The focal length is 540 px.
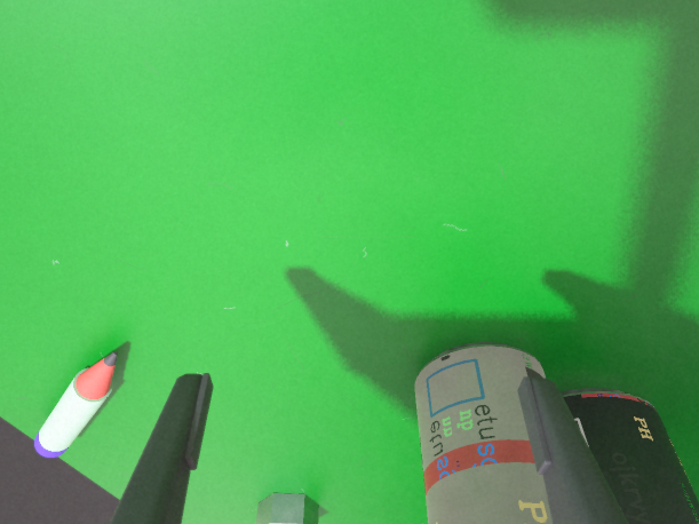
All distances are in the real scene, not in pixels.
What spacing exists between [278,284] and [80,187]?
0.228ft

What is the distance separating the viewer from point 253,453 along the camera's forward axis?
280 millimetres

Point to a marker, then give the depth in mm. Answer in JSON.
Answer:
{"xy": [76, 407], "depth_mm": 218}

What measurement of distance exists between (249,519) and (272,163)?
0.277 m

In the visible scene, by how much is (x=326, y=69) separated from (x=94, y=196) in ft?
0.267

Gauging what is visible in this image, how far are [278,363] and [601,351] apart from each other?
0.430ft

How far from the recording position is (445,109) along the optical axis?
141 mm

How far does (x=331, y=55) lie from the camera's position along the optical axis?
0.430 ft

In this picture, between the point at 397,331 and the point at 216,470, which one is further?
the point at 216,470

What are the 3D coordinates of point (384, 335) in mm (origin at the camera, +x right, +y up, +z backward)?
(14, -29, -209)

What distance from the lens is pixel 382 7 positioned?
0.404ft

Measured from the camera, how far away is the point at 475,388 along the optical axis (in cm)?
19.4

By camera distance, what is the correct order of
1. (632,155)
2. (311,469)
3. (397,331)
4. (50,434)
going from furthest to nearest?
(311,469), (50,434), (397,331), (632,155)

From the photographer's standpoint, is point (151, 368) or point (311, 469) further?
point (311, 469)

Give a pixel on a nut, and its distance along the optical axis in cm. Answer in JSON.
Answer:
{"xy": [287, 515], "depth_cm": 30.6}

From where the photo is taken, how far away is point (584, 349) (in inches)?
8.49

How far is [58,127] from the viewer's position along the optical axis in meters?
0.145

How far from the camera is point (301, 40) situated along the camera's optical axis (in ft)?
0.421

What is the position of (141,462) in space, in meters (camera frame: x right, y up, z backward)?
(-0.042, -0.041, -0.108)
